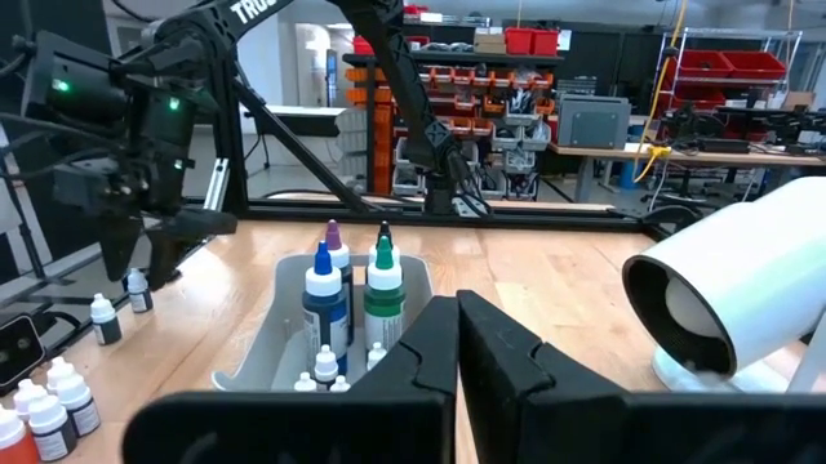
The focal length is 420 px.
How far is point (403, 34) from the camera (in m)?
0.589
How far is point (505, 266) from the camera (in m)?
0.581
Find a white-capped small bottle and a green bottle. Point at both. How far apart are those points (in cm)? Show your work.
White-capped small bottle: pixel (49, 424), depth ≈ 26.5 cm
Green bottle: pixel (385, 289), depth ≈ 32.8 cm
Offset in the image plane ≈ 22.5 cm
Depth offset = 32.8 - 26.5 = 6.3 cm
Total distance = √(offset in the image plane² + depth offset²) = √(22.5² + 6.3²) = 23.4 cm
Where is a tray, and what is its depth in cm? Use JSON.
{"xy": [274, 362], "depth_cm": 34.8}
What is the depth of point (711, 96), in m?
3.550
